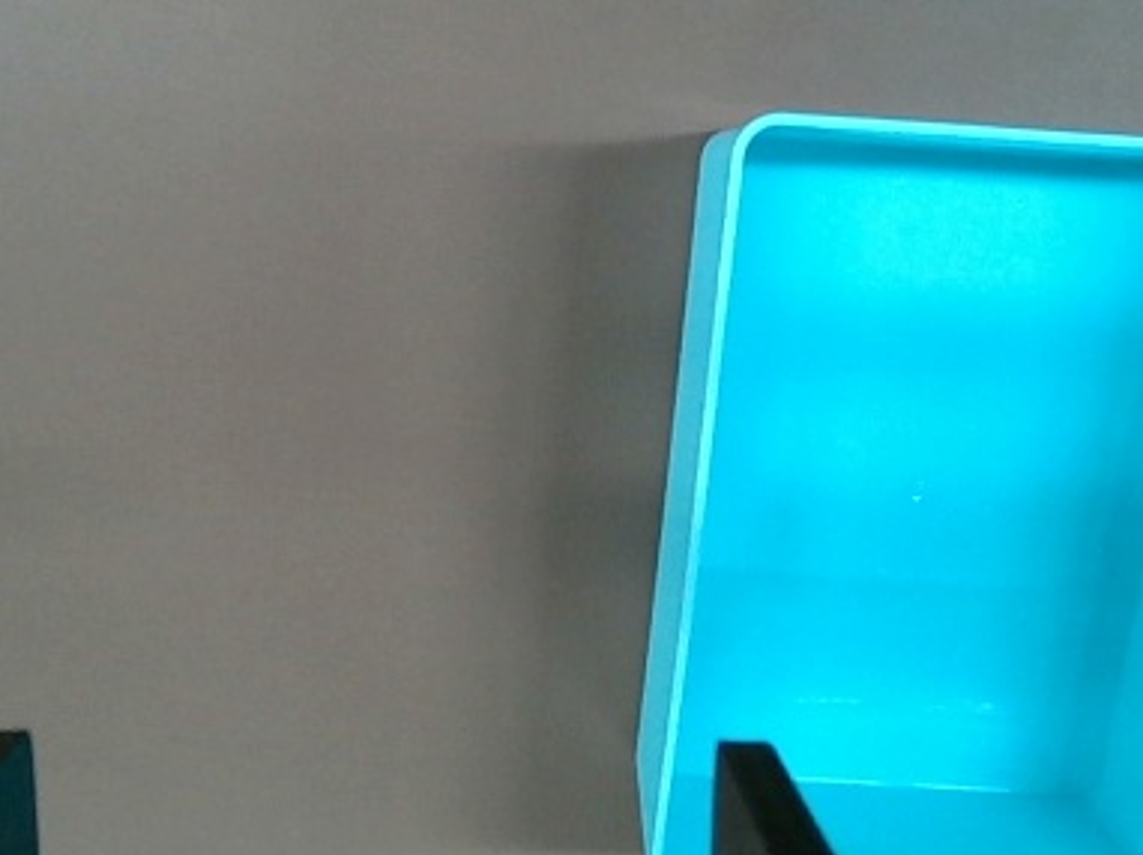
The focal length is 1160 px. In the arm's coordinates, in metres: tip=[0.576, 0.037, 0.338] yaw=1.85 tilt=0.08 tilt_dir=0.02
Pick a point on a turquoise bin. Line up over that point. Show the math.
Turquoise bin: pixel (994, 518)
Spot straight below the gripper: (445, 325)
Error right in the picture ≈ 0.245 m
Error up in the picture ≈ -0.091 m
Picture right, in the arm's axes = (cos(yaw), sin(yaw)) = (cos(1.85), sin(1.85)) = (-0.276, 0.961)
Picture up, in the arm's axes = (-sin(yaw), cos(yaw)) = (-0.961, -0.276)
Move = error right × picture right + error up × picture up = 0.245 × (-0.276, 0.961) + (-0.091) × (-0.961, -0.276) = (0.020, 0.261) m
New position = tip + move = (0.576, 0.037) + (0.020, 0.261) = (0.596, 0.298) m
Length of the move = √(0.020² + 0.261²) = 0.262 m
Already lined up (within 0.02 m)? 0.262 ≥ 0.02, so no
